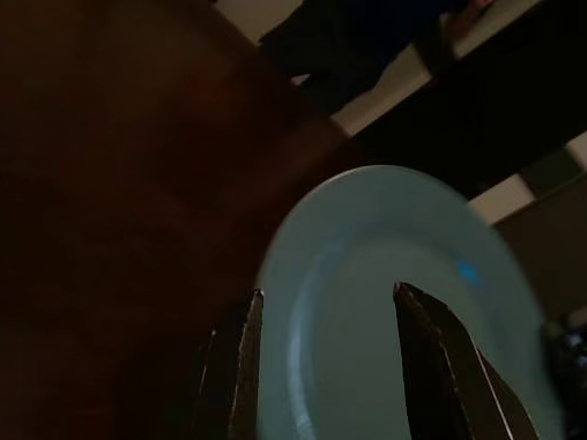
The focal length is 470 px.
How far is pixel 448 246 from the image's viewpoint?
263mm

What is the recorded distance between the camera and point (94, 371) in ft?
0.618

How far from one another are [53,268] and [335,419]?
0.136m

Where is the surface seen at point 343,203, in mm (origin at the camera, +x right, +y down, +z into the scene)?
(24, -8, 217)

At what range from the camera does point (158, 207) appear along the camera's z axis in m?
0.294

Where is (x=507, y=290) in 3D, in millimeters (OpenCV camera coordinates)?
(132, 43, 283)

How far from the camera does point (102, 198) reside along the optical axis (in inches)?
9.97

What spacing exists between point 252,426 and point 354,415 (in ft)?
0.385

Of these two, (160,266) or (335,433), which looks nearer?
(335,433)

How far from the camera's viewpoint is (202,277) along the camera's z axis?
0.291 meters

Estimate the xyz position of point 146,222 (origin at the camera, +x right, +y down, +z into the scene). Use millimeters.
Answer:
(-87, 1, 275)

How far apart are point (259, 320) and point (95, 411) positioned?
0.117 m

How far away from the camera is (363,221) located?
8.98 inches

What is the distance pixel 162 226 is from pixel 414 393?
224mm

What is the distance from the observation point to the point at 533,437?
0.220 feet

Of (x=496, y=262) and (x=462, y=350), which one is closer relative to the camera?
(x=462, y=350)

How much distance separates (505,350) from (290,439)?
6.76 inches

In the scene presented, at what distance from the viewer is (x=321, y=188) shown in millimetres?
206

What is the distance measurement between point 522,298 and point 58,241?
26.9 centimetres

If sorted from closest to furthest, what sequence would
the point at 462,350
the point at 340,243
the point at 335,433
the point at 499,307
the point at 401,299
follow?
the point at 462,350 → the point at 401,299 → the point at 335,433 → the point at 340,243 → the point at 499,307

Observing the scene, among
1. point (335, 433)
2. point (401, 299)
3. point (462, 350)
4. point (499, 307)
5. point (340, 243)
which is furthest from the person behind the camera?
point (499, 307)

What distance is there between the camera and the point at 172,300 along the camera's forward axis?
0.838 feet

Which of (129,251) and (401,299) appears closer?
(401,299)
